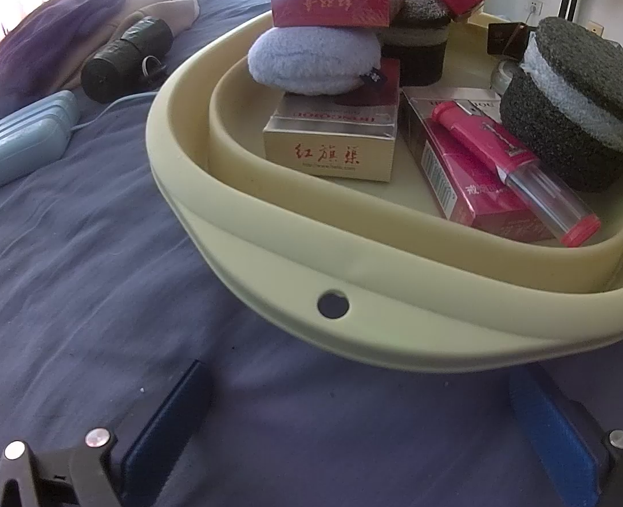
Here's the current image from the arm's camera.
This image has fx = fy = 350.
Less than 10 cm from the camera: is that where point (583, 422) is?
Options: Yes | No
Yes
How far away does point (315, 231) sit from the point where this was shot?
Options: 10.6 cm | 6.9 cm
6.9 cm
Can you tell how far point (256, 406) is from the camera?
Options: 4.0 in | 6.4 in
4.0 in
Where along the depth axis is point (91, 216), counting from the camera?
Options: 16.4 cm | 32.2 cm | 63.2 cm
16.4 cm
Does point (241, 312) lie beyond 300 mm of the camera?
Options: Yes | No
No
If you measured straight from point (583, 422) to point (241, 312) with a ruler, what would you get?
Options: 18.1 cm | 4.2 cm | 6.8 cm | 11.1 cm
11.1 cm
